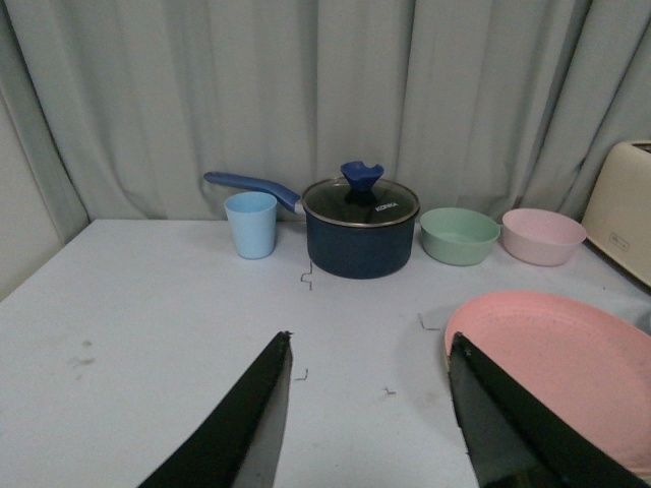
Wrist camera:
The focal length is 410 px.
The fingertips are 26 cm off the table.
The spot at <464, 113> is 20 cm above the table.
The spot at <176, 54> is 28 cm above the table.
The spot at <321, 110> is 20 cm above the table.
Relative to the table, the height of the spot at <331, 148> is 14 cm.
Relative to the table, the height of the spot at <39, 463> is 0 cm.
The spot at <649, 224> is 8 cm above the table.
